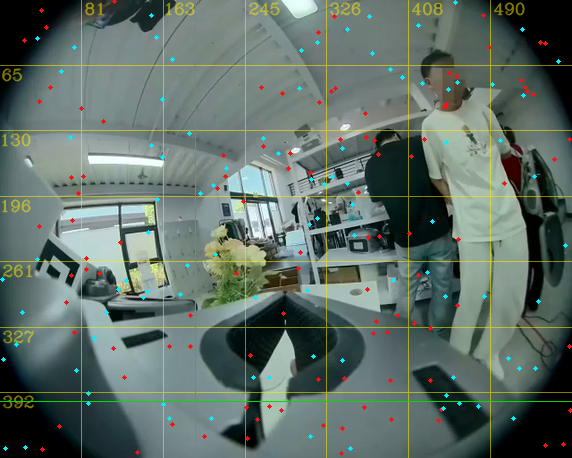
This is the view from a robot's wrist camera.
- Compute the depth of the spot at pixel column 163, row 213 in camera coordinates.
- 2.59 m
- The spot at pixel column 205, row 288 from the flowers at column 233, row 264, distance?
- 3.41 m
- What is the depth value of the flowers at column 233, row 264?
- 0.25 m
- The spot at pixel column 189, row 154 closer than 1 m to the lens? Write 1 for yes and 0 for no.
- 0
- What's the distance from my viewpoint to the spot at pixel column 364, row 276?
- 1.22 m
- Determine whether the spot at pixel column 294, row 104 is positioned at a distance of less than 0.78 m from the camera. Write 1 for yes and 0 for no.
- 0
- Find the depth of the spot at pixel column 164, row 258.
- 2.53 m
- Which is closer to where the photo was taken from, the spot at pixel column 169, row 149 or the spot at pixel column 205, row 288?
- the spot at pixel column 169, row 149
